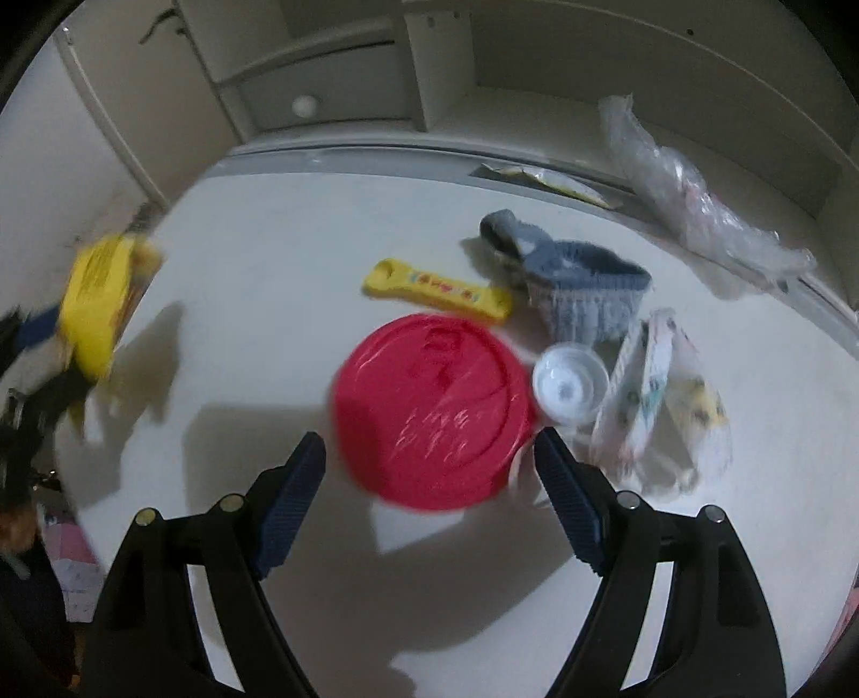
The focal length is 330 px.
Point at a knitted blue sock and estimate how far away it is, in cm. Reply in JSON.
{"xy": [580, 284], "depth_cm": 11.9}
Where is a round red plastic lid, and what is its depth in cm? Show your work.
Pixel: (429, 408)
Endpoints: (382, 500), (478, 324)
Apparent span = sqrt((478 - 382)**2 + (500 - 324)**2) = 200 px
Actual span ~ 8.2 cm
Distance from the camera = focal length * actual span / apparent span = 330 * 8.2 / 200 = 13.5 cm
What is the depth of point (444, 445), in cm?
12.0
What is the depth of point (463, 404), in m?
0.126
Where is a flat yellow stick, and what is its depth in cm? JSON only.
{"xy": [435, 290], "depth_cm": 15.7}
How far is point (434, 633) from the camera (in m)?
0.100
